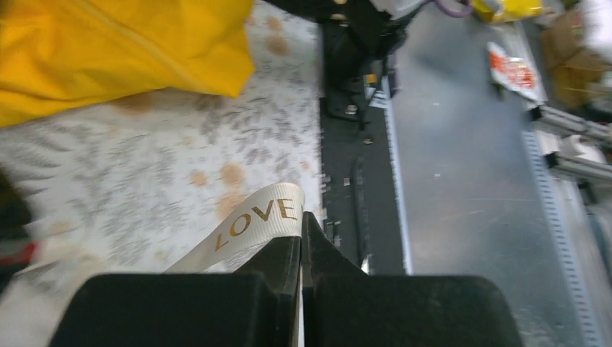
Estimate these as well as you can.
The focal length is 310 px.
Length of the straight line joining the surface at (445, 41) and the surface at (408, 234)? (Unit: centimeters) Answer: 45.3 cm
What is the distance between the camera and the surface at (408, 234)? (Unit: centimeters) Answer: 43.3 cm
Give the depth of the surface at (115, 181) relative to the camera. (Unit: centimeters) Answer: 31.6 cm
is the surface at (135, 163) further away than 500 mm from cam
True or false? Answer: False
